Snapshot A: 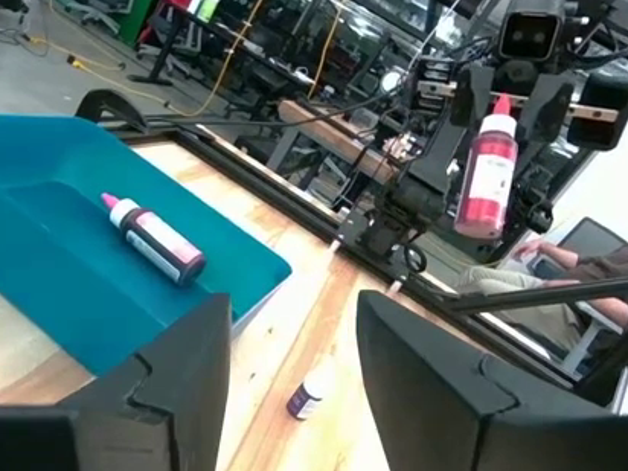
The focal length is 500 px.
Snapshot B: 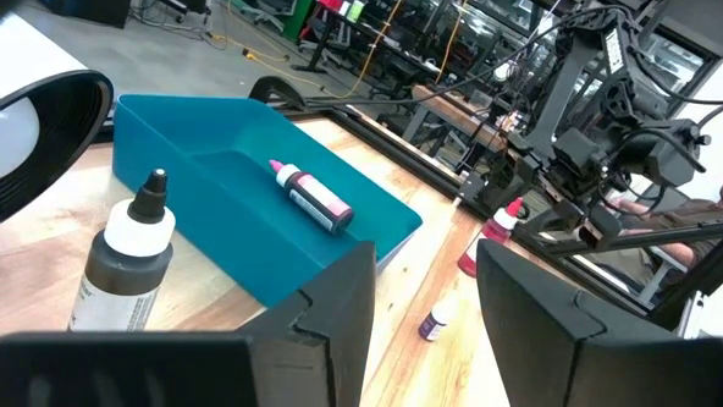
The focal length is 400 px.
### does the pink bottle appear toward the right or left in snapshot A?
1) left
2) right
1)

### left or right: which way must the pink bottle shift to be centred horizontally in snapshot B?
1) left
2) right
1)

